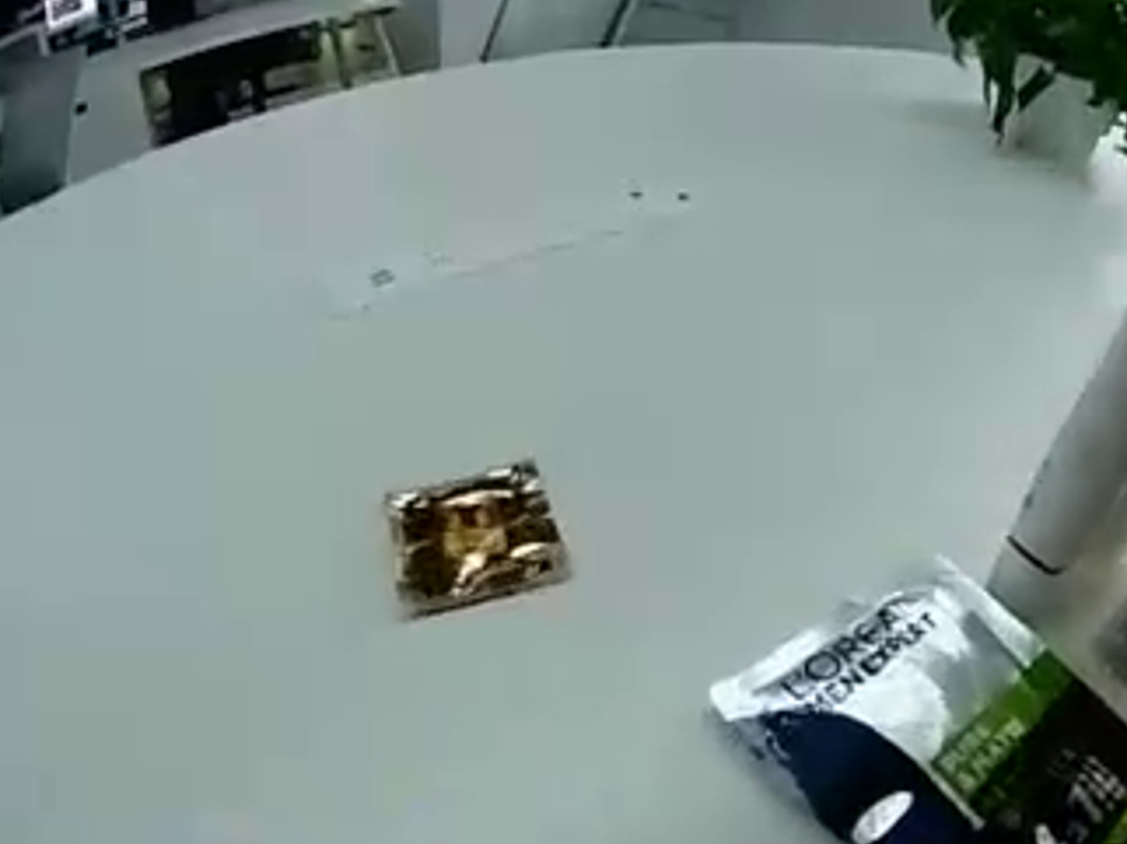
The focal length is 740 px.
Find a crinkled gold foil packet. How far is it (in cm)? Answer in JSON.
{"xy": [477, 537], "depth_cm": 27.7}
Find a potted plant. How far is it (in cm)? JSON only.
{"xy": [1076, 47], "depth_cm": 60.1}
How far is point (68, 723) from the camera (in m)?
0.20
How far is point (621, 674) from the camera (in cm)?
24.3
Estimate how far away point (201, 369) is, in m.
0.34
